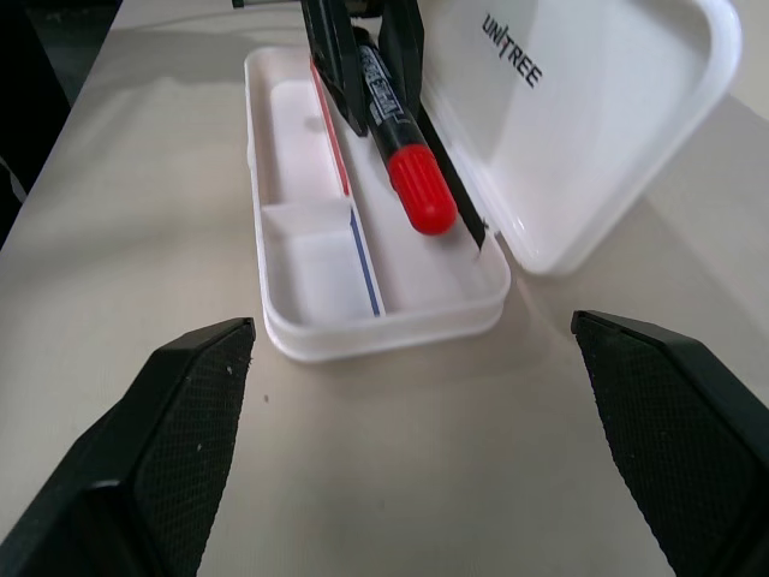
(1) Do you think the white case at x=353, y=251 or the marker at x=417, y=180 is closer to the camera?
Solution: The marker, by the look of it.
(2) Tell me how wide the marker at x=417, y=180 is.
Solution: It's about 1.7 centimeters across.
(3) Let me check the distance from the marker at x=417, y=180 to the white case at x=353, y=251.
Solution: ~4.4 centimeters
